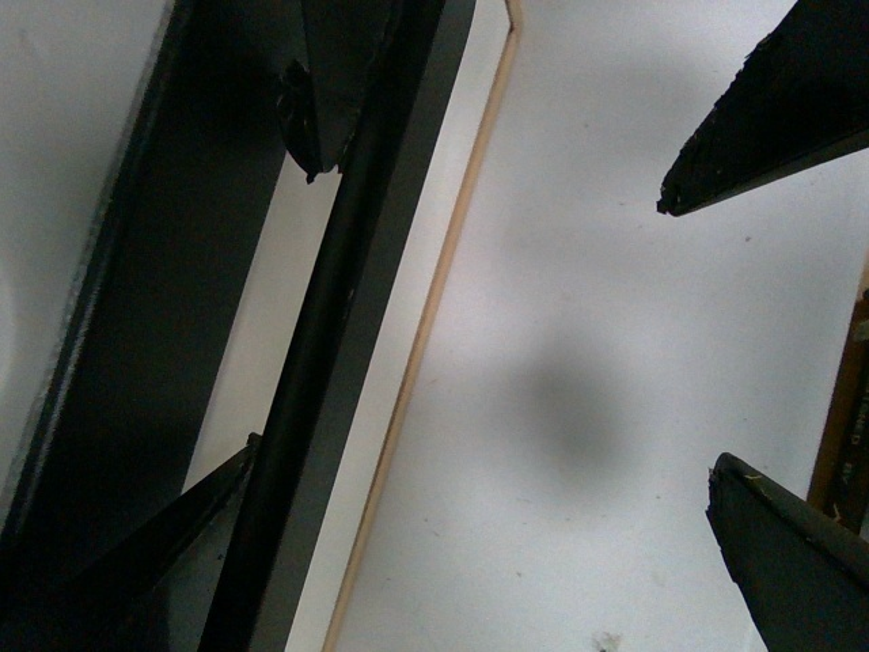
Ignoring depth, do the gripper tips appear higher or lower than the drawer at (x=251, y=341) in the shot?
lower

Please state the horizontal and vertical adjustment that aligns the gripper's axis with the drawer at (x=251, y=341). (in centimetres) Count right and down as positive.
[-5.2, -0.5]

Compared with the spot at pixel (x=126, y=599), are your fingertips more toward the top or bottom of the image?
top

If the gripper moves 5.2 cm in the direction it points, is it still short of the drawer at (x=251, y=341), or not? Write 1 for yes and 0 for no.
0

